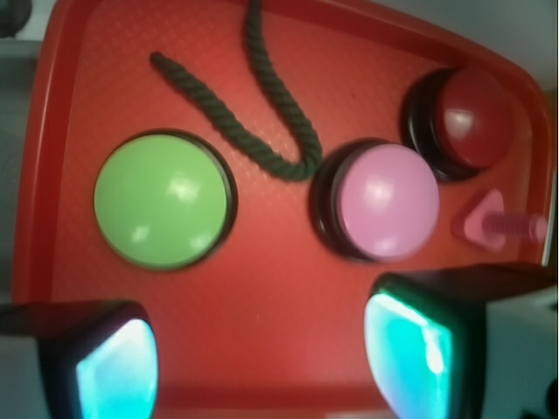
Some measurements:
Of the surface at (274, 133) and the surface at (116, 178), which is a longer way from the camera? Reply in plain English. Looks like the surface at (274, 133).
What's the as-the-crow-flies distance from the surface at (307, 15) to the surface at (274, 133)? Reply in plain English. They're about 8.6 cm apart.
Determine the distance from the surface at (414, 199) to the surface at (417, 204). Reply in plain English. About 0.4 cm.
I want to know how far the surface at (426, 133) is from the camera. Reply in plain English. That's 19.1 cm.
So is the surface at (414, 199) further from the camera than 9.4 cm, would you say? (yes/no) yes
